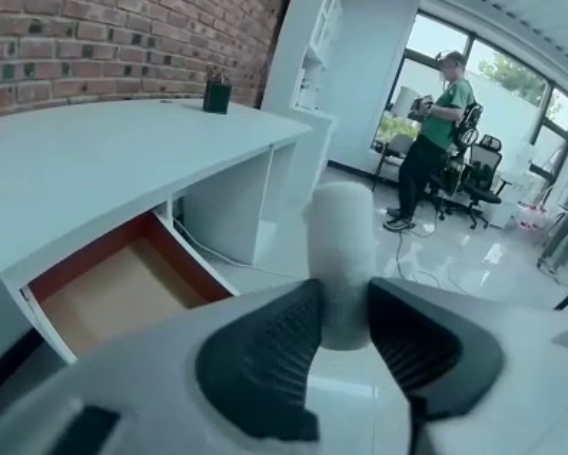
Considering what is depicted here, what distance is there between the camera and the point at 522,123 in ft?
5.557

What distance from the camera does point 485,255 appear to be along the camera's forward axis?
5.243ft

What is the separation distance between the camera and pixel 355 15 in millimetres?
1714

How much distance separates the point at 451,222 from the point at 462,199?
62.7 centimetres

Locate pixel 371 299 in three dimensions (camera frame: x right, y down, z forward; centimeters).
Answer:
(4.1, 3.7, 10.1)

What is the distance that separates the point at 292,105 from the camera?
150.8cm

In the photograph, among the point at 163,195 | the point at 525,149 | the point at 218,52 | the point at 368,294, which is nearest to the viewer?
the point at 368,294

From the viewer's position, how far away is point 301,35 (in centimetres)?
119.1

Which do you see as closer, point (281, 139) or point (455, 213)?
point (281, 139)

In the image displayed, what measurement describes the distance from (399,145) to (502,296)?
2.079 m

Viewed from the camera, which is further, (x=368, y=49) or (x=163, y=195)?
(x=368, y=49)

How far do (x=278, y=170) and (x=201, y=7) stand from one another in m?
0.933

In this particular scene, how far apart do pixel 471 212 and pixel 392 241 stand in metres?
1.643

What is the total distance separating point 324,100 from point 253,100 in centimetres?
128.1

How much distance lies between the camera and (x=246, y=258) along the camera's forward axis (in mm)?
1191

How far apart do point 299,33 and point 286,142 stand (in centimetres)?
106.5

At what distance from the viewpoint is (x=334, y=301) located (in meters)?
0.106

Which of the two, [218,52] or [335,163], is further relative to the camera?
[335,163]

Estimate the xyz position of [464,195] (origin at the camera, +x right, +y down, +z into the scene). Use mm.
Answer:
(2470, -336, 2295)

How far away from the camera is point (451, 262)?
4.848 ft

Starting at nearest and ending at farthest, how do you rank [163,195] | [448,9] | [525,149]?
[163,195]
[448,9]
[525,149]

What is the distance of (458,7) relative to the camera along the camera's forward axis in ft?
3.777

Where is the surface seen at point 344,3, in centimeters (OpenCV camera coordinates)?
(57.3, -272.9, 167.5)
